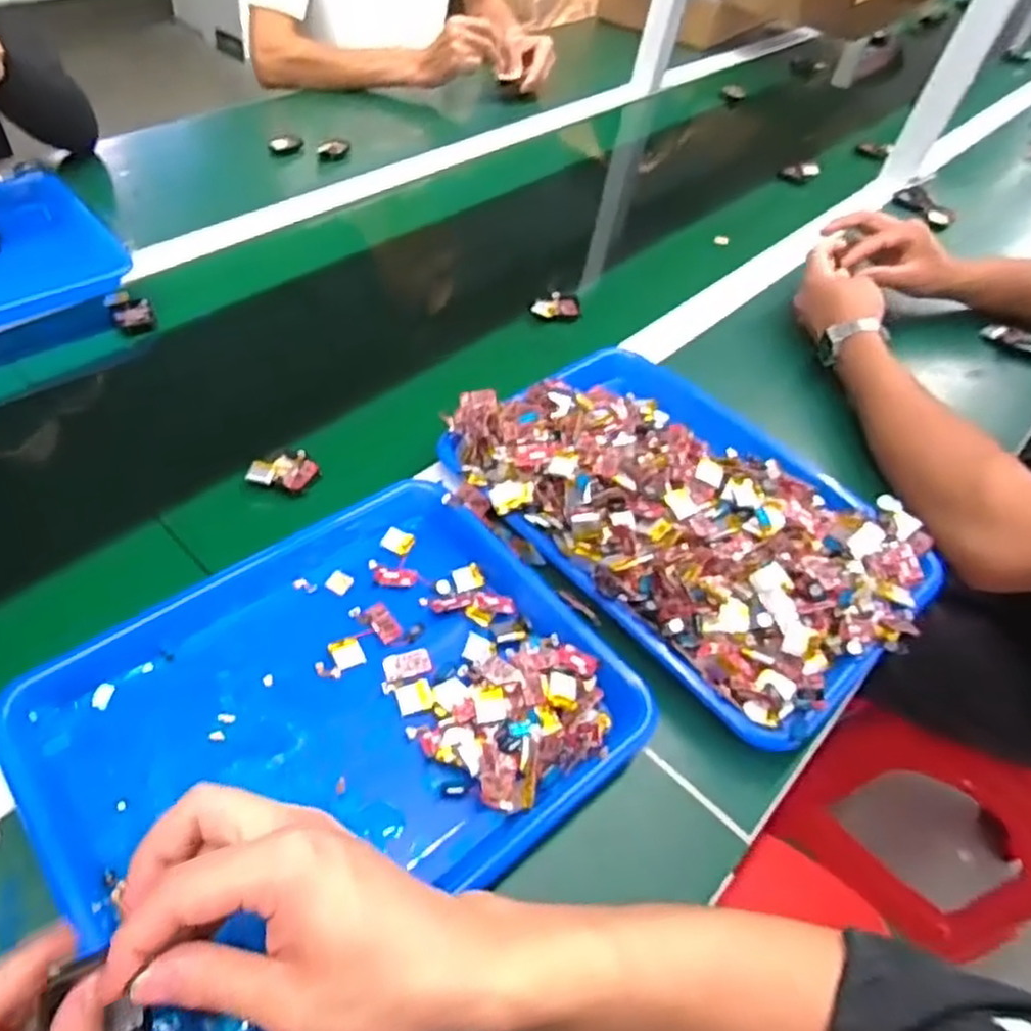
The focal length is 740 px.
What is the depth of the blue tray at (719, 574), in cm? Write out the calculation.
Edges: (463, 393), (821, 713)
Real span: about 36.9 cm
Span in the image = sqrt((821 - 463)^2 + (713 - 393)^2) = 480 px
Depth = focal length * real span / span in the image = 740 * 36.9 / 480 = 56.9 cm
